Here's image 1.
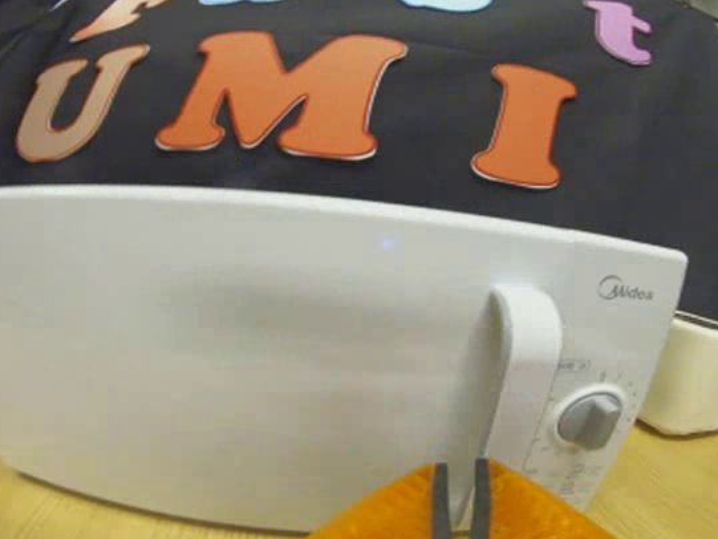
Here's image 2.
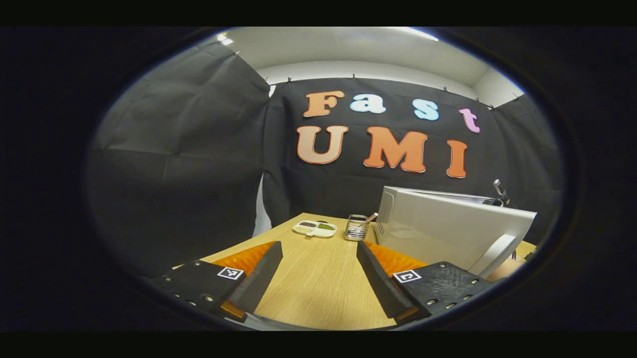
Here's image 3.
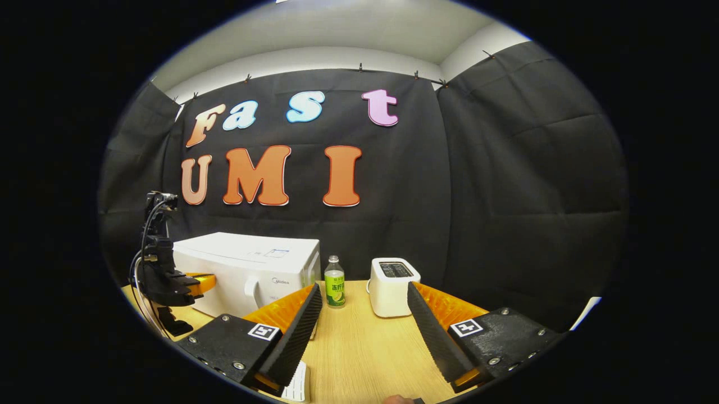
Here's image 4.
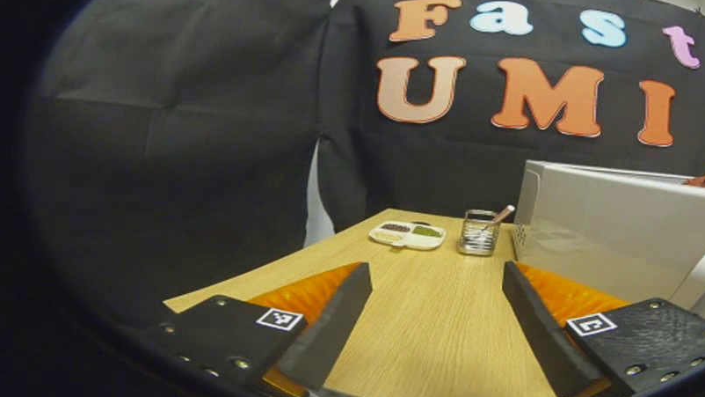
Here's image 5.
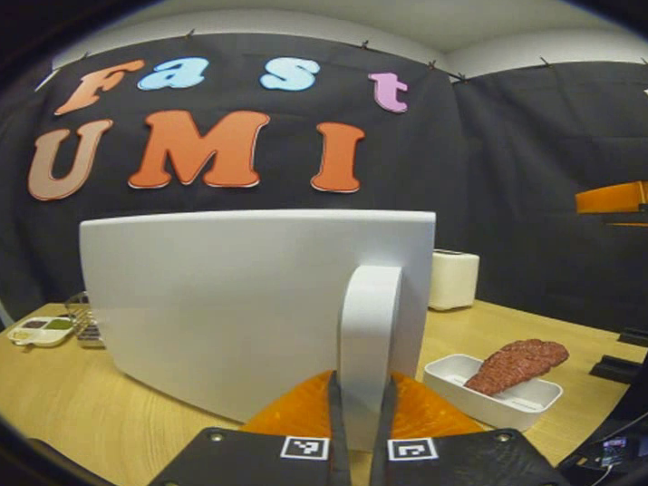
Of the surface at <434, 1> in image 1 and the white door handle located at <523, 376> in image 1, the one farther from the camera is the surface at <434, 1> in image 1.
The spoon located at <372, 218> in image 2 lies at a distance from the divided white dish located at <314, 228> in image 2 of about 25.1 cm.
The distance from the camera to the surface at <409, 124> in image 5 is 92.9 cm.
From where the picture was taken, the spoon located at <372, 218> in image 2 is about 48.2 cm away.
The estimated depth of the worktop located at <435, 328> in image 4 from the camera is 31.3 cm.
